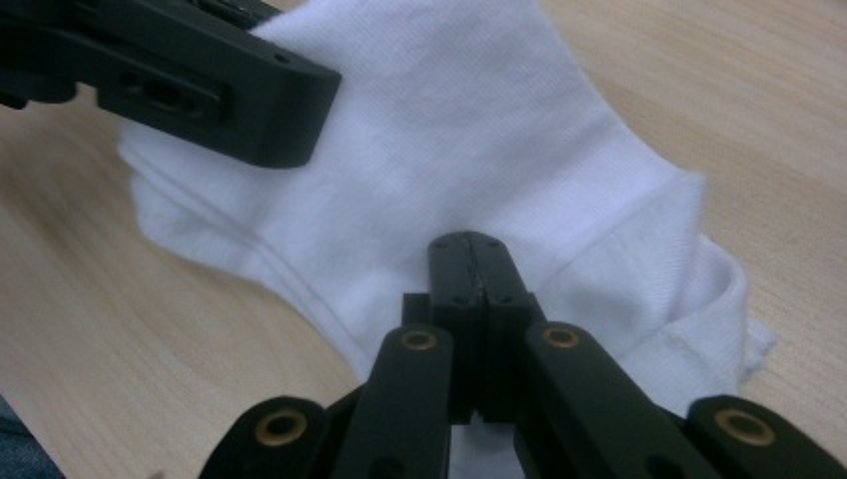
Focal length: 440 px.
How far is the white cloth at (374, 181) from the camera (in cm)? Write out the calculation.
Real size ~ 13.9 cm
Edges: (123, 154), (699, 217)
Size in pixels = sqrt((699 - 123)**2 + (217 - 154)**2) = 579 px
Depth = focal length * real size / size in pixels = 440 * 13.9 / 579 = 10.6 cm
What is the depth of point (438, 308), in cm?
7.4
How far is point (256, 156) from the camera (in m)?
0.084
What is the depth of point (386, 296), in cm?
9.9
